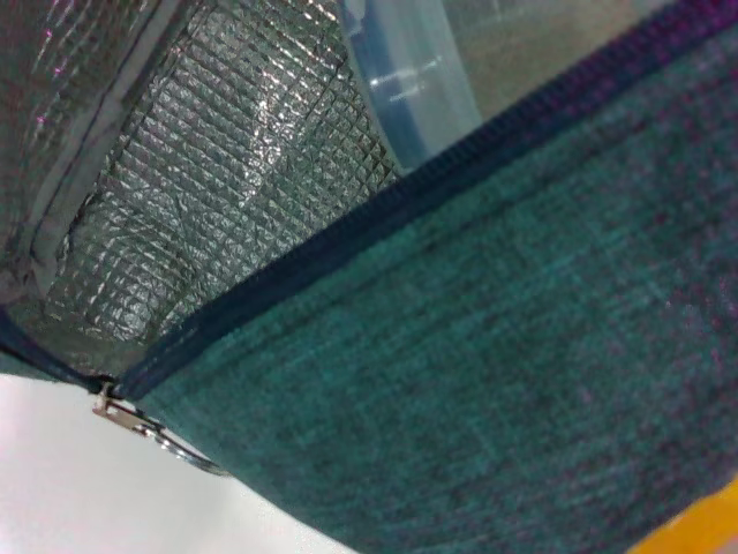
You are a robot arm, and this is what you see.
**does point column 246, row 44 sit further than 10 centimetres away from the lens
Answer yes or no.**
Yes

**does point column 183, row 80 sit further than 10 centimetres away from the lens
Answer yes or no.**
Yes

**does point column 170, row 312 sit further than 11 centimetres away from the lens
Answer yes or no.**
Yes

**does point column 102, row 210 sit further than 10 centimetres away from the lens
Answer yes or no.**
Yes

**does point column 218, row 129 sit further than 49 centimetres away from the lens
Answer yes or no.**
No

